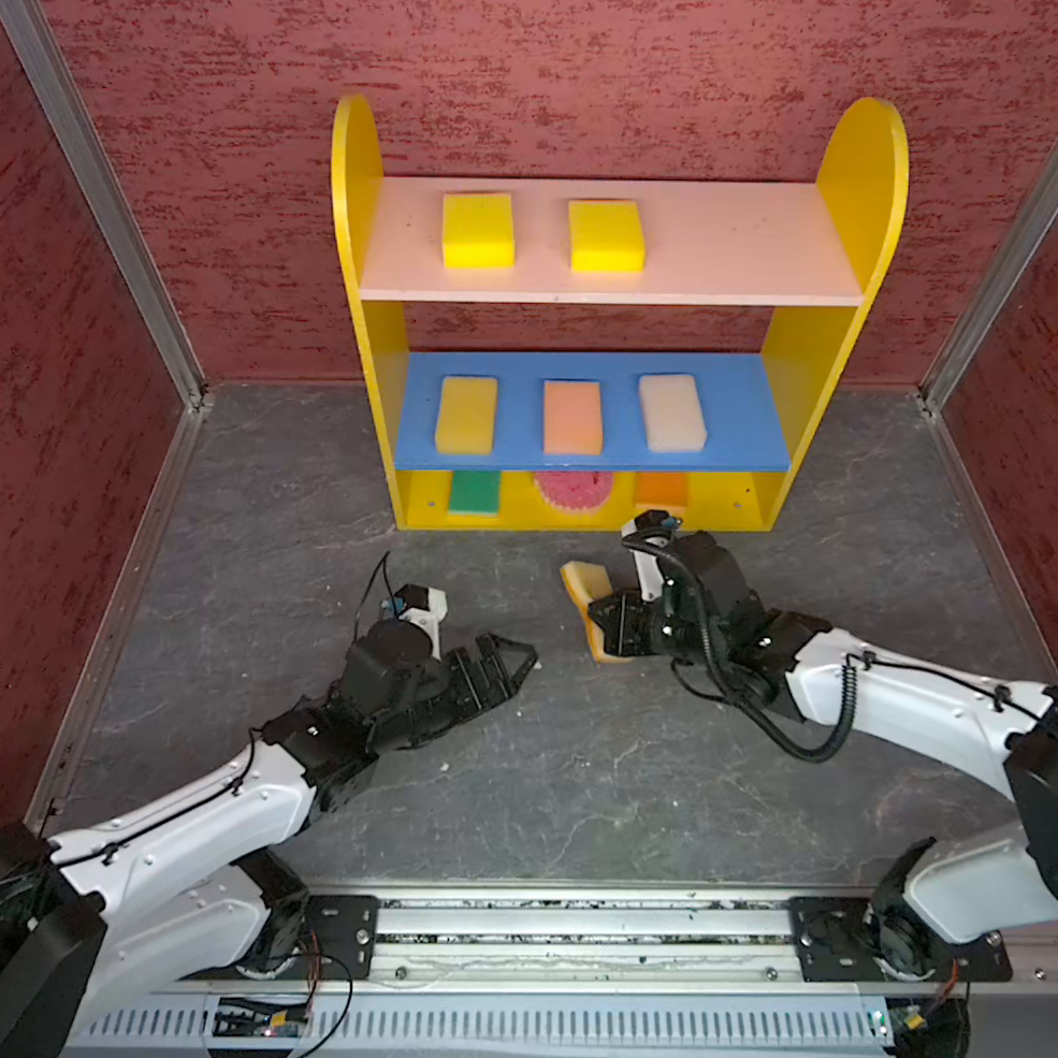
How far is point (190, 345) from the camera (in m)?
1.21
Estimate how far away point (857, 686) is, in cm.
54.8
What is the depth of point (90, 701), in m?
0.95
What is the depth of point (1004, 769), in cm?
45.3
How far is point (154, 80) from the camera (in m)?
0.90
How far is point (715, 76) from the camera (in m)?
0.89
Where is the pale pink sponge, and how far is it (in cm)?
(674, 410), 99.1 cm
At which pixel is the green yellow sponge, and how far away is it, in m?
(474, 492), 1.071 m
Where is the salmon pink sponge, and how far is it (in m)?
(573, 409), 0.983 m
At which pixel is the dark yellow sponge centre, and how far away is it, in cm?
(466, 420), 98.0 cm
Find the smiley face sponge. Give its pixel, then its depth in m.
(567, 492), 1.048 m
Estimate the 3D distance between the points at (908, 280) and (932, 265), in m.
0.04
